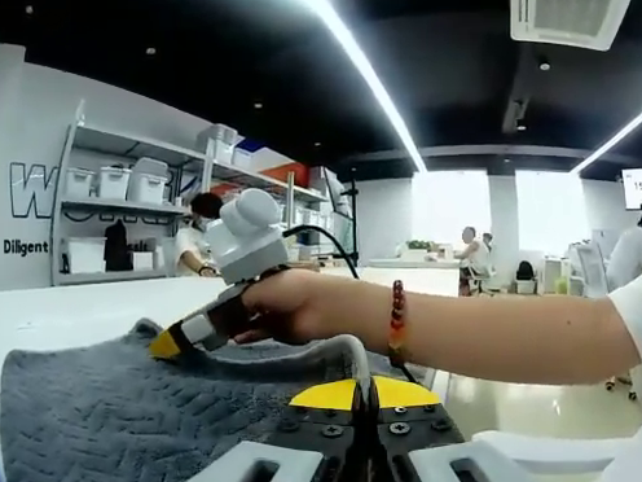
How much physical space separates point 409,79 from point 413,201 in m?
3.073

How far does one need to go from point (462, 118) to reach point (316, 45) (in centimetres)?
255.7

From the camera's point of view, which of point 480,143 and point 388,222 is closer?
point 480,143

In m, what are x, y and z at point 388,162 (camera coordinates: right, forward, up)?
(1.385, 5.458, 1.659)

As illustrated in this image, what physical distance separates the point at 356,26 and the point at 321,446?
9.227ft

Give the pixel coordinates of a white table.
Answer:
(58,310)

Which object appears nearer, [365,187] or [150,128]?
[150,128]

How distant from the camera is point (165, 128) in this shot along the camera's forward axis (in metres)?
2.625

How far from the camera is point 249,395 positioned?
18.1cm

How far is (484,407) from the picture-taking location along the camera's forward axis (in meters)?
1.227

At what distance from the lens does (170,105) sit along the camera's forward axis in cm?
268.0

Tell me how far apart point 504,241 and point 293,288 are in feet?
18.599

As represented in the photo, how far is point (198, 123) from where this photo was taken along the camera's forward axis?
3049 mm

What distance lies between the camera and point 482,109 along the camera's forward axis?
3.123 metres

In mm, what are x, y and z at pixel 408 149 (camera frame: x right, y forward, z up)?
(1459, 4366, 1595)

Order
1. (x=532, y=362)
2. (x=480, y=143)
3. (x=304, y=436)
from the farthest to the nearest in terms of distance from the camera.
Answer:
(x=480, y=143), (x=532, y=362), (x=304, y=436)

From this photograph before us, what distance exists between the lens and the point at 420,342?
0.186m

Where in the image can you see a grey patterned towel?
(110,426)

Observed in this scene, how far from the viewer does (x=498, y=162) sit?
179.69 inches
